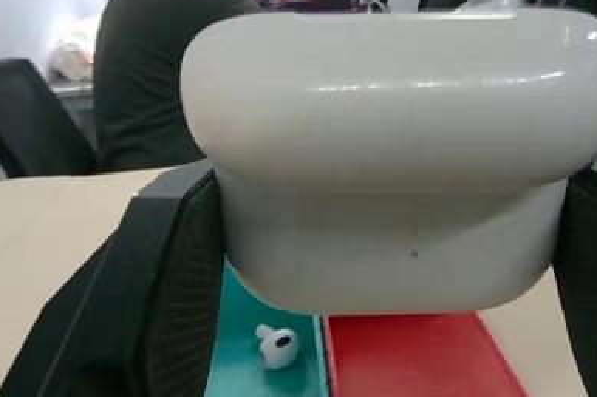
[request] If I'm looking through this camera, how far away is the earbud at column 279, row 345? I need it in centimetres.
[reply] About 32.4 centimetres.
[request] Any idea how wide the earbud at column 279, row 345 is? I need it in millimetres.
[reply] Around 20 millimetres across.
